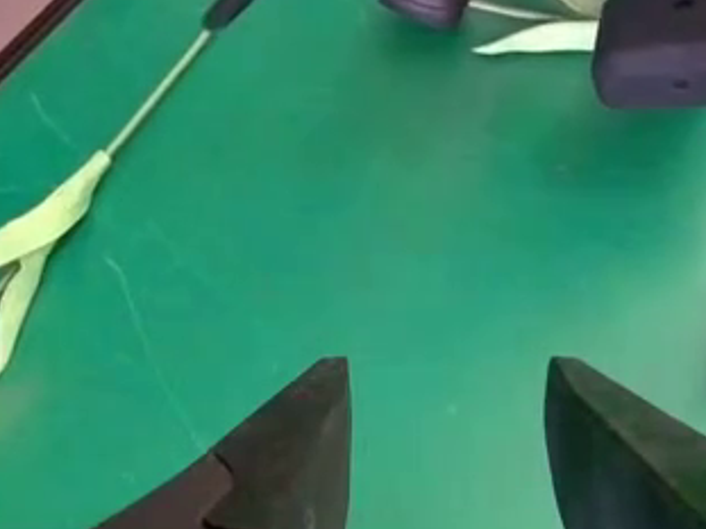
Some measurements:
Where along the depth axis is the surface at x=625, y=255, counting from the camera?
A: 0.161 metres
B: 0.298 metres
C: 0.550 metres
B
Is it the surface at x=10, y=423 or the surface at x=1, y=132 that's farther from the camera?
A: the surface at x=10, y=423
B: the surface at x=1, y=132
B
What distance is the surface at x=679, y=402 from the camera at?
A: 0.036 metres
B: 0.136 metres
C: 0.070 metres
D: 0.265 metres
D
